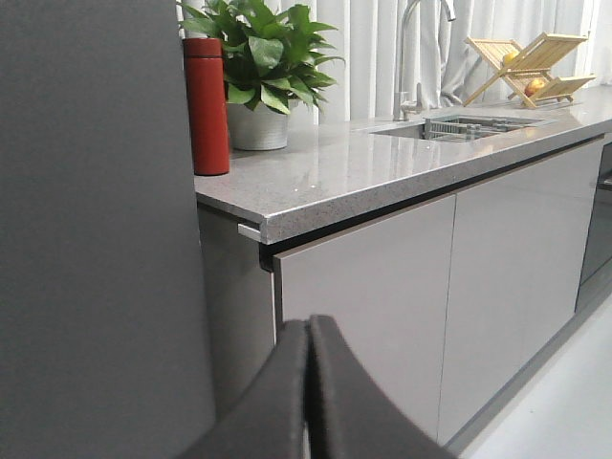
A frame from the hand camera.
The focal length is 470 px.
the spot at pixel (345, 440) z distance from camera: 6.5 centimeters
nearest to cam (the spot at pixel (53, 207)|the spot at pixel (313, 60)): the spot at pixel (53, 207)
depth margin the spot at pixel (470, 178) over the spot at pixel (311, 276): 34.8 centimeters
